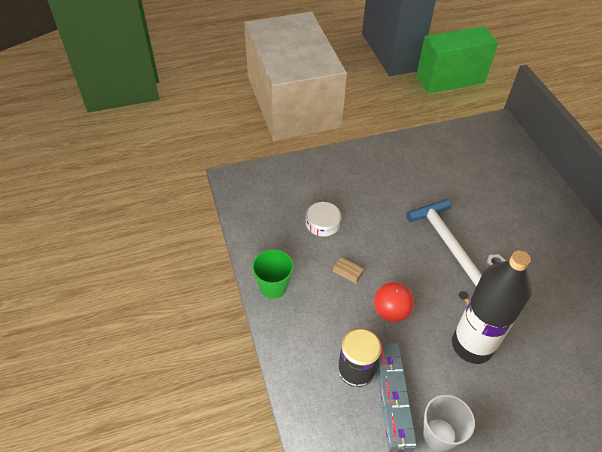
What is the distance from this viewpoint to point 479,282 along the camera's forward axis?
1.01 metres

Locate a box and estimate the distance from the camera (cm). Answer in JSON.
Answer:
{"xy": [395, 400], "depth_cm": 106.4}

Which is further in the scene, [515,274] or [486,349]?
[486,349]

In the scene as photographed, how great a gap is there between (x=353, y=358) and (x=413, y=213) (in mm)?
457

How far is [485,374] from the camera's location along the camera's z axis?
1139 mm

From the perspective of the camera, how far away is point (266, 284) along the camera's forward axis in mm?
1175

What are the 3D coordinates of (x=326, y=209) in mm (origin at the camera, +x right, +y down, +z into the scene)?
(60, -38, 1353)

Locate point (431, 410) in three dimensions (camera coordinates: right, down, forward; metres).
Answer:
(0.240, 0.339, 1.044)

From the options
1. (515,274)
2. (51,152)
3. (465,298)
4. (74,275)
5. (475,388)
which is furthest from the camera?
(51,152)

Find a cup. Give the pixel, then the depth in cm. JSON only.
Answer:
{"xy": [272, 272], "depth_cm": 126.4}

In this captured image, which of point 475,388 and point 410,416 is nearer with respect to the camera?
point 410,416

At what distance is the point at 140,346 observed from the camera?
6.051ft

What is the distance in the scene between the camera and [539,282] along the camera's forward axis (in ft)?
4.19

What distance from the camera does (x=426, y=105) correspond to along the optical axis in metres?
2.61

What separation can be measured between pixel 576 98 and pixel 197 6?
1994 millimetres

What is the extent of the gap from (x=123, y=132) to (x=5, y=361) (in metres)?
1.08

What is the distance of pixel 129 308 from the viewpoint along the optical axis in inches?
75.96

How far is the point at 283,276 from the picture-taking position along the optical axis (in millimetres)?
1261

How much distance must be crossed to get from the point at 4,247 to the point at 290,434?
150.2cm
